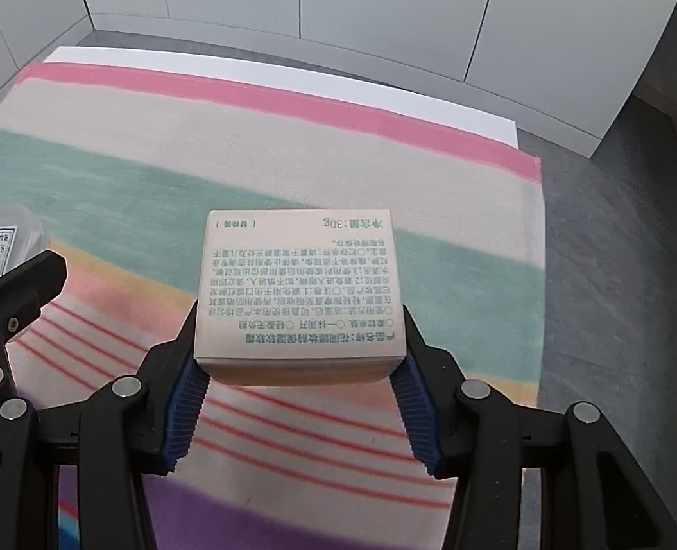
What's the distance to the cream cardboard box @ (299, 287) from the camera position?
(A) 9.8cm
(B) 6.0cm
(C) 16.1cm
A
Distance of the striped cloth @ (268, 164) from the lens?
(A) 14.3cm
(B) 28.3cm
B
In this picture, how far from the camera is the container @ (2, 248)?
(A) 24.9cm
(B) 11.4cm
B
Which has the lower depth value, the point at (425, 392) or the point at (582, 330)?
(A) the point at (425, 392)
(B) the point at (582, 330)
A
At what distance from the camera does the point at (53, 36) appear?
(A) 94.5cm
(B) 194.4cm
A
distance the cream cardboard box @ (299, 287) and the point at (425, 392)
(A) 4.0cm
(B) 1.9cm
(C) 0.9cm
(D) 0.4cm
A
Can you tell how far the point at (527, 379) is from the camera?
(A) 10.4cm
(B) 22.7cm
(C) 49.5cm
B
